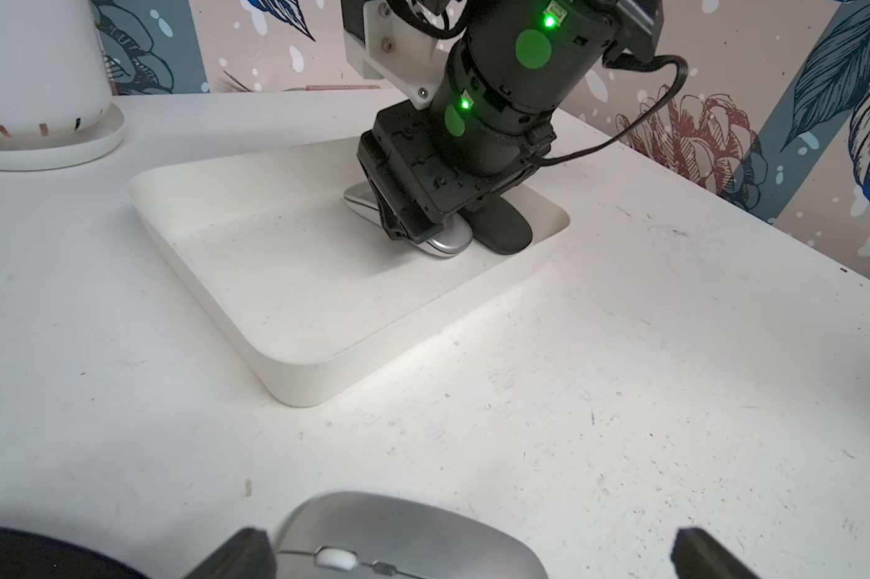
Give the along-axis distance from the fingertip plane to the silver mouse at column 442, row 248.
24.7 centimeters
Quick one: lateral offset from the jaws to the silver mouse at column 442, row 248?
2.6 centimeters left
